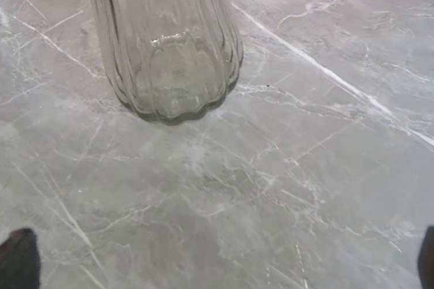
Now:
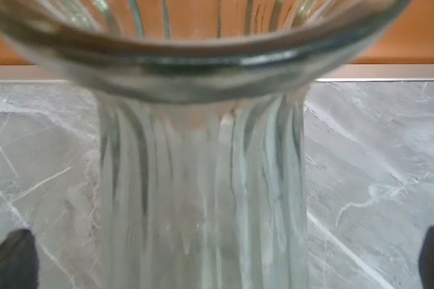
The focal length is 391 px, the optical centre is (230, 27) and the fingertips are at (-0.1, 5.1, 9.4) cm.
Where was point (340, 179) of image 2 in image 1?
[285, 1]
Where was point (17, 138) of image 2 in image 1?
out of view
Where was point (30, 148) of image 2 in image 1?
[53, 2]
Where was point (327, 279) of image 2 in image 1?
[266, 57]
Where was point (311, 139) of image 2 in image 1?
out of view
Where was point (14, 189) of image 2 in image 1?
[44, 25]
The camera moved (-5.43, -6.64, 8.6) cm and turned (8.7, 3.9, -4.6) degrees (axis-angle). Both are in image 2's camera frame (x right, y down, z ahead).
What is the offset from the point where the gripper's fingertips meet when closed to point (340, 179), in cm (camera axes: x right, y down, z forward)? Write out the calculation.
Match in image 1: (285, 1)
Lens distortion: small, but non-square pixels can throw off triangulation
Estimated depth ≈ 28.3 cm
Right of the camera ≈ 8.0 cm
Down from the camera ≈ 10.3 cm
From the fingertips = (right, down, depth) − fingertips = (8.0, 10.3, 28.3) − (-0.1, 5.1, 9.4) = (8.1, 5.2, 18.9) cm
Would the fingertips close on that exact spot? no
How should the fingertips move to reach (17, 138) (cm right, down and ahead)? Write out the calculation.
Match in image 1: out of view, so can't triangulate
Estimated depth ≈ 30.5 cm
Right of the camera ≈ -16.6 cm
Down from the camera ≈ 8.1 cm
From the fingertips = (right, down, depth) − fingertips = (-16.6, 8.1, 30.5) − (-0.1, 5.1, 9.4) = (-16.5, 3.0, 21.1) cm
Would the fingertips close on that exact spot? no
